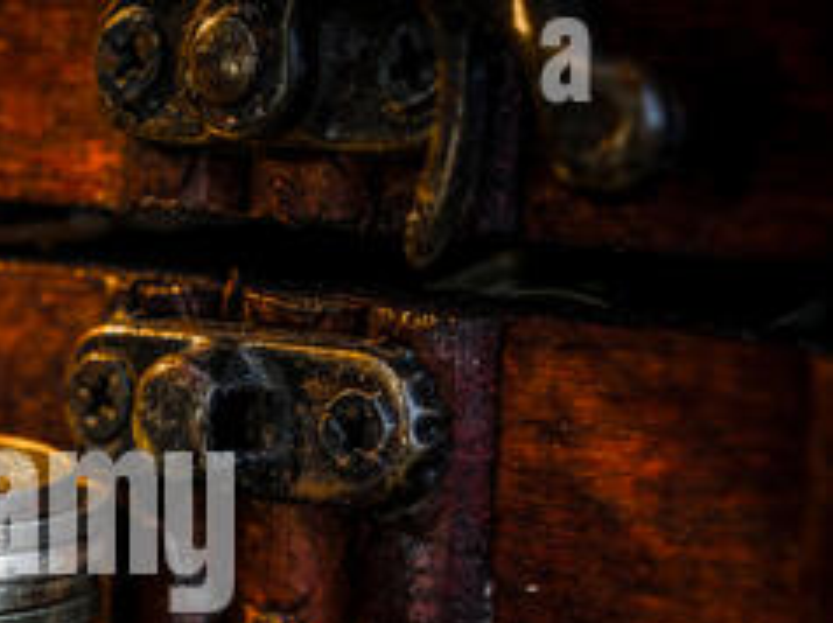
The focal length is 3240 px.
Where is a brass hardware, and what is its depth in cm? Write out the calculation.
Position in the image: (264, 407)
Edges: (68, 372), (442, 439)
Apparent span = √((442 − 68)² + (439 − 372)²) = 380 px
True span ≈ 2.2 cm
Distance from the camera = focal length × true span / apparent span = 3240 × 2.2 / 380 = 18.8 cm
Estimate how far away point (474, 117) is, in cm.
17.5
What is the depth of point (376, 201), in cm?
18.5
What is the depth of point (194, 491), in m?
0.193
